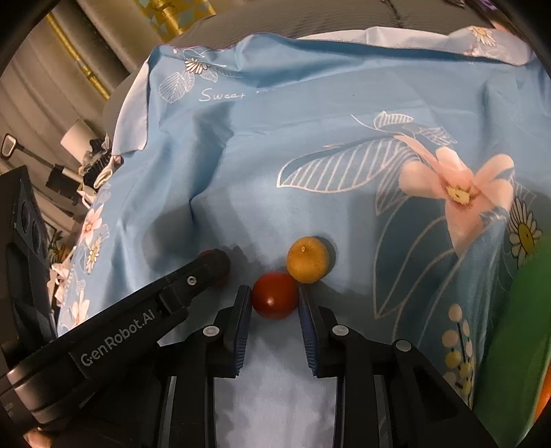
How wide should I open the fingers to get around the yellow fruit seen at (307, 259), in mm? Best guess: 27 mm.
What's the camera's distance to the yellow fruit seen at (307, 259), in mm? Roughly 117 mm from the viewpoint.
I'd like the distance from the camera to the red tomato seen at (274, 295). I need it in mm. The camera is 114 mm from the red tomato seen at (274, 295).
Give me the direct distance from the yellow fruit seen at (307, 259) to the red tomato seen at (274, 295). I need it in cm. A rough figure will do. 3 cm or so.
